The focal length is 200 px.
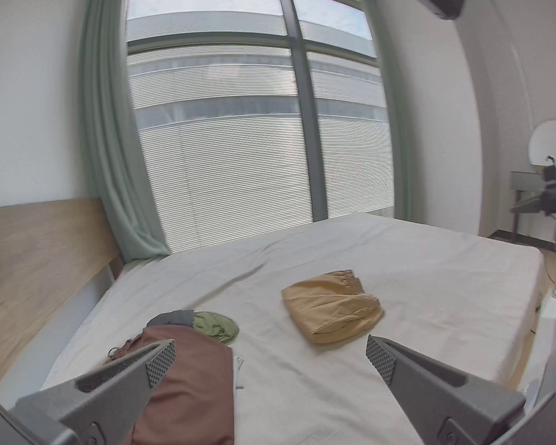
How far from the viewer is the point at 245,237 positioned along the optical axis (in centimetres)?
158.2

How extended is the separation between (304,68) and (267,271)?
1691mm

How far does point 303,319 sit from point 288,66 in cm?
196.8

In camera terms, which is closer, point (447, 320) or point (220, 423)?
point (220, 423)

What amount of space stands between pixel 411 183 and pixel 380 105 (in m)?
0.904

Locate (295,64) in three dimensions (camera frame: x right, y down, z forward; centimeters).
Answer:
(16.7, -140.4, 157.1)

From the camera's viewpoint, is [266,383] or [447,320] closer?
[266,383]

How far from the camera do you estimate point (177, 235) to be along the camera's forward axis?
1.369m

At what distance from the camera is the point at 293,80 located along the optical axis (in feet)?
5.301

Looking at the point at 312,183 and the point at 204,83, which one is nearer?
the point at 204,83

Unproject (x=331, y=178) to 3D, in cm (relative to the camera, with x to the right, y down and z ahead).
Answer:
(47.7, -40.1, 180.1)

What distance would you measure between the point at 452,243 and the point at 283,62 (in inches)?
73.03

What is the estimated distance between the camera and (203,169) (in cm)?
140.5

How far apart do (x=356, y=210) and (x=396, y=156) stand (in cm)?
73.1

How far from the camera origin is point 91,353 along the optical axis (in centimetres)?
36.7

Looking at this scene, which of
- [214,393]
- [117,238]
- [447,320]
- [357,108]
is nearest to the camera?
[214,393]

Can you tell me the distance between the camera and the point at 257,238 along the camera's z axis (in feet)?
4.661

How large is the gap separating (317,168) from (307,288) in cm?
129.5

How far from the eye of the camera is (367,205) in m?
1.989

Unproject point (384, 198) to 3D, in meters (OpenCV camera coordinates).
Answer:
(1.135, -0.267, 2.060)

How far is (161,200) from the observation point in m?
1.301

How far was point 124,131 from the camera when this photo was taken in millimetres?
1018

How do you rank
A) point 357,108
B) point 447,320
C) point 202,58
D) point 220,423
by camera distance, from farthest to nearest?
point 357,108
point 202,58
point 447,320
point 220,423
